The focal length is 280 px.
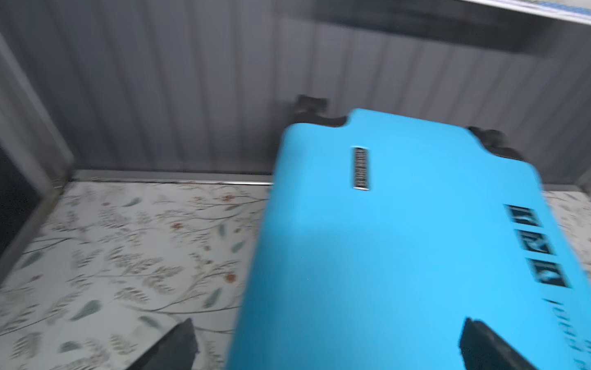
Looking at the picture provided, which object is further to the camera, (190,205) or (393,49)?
(190,205)

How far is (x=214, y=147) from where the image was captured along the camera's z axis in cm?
55.0

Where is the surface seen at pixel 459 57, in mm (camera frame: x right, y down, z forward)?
(276, -200, 429)

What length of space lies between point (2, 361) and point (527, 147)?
0.917 m

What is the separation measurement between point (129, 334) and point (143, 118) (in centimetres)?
31.3

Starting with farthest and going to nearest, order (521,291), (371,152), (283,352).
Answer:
1. (371,152)
2. (521,291)
3. (283,352)

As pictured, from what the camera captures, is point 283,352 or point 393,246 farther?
point 393,246

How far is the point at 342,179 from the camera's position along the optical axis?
0.267m

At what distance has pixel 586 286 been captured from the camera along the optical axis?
0.201m

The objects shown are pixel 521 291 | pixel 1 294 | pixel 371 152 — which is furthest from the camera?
pixel 1 294

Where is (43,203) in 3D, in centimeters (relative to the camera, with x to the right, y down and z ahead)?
(-41.9, 2.9, 51.9)

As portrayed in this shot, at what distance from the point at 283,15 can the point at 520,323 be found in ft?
1.379

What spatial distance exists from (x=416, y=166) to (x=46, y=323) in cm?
47.6

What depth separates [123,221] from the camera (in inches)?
18.94

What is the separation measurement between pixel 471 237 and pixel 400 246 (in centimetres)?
7.0

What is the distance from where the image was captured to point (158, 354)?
83 mm

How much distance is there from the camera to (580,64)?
1.433 ft

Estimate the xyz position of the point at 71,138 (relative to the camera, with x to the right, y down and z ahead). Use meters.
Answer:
(-0.383, -0.077, 0.528)

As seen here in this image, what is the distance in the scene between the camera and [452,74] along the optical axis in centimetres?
45.0

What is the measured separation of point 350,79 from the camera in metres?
0.457

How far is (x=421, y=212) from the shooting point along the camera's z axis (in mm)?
244

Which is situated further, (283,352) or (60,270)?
(60,270)

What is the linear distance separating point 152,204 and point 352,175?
0.382 m
